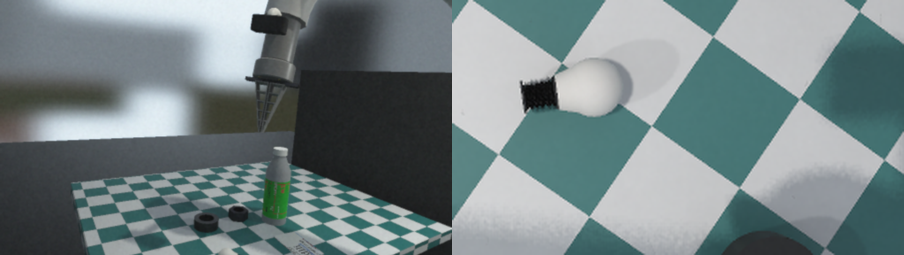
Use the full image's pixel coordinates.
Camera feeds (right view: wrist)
### How long would a straight line from the bulb at pixel (577, 88) to the surface at (611, 19) be? No need to be exact.
About 48 mm

### Quick one: depth of the surface at (465, 122)? No need to be exact.
About 358 mm

### Where along the depth axis is the bulb at pixel (577, 88), counting from the camera? No need to be exact.
About 344 mm

### Is the separation between the surface at (520, 31) and the camera under 800 mm? Return a boolean.
True

### How far off is the surface at (736, 112) from whoever took this picture? No need to be exact.
About 386 mm

### what depth is the surface at (534, 19) at
No need to be exact.
About 364 mm

